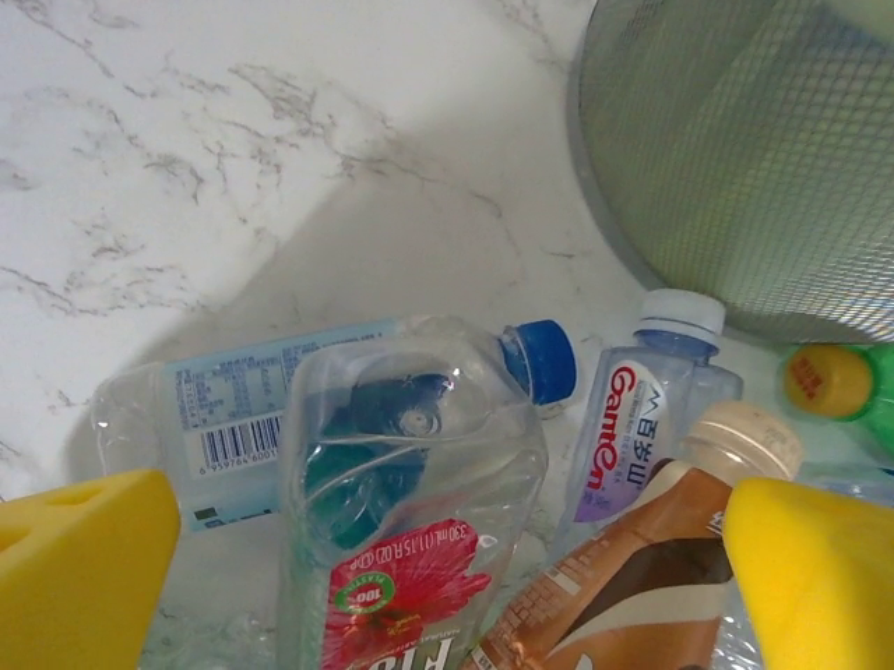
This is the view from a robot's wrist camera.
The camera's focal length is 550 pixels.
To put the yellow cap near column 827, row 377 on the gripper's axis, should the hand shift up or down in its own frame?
Down.
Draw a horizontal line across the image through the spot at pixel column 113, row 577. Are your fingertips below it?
No.
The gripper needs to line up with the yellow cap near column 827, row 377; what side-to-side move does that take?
15 cm right.
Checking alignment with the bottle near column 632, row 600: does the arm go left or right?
Right.
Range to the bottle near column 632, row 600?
15 cm.
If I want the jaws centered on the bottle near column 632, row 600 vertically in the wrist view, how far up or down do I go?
6 cm down.
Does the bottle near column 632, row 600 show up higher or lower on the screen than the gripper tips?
Lower.
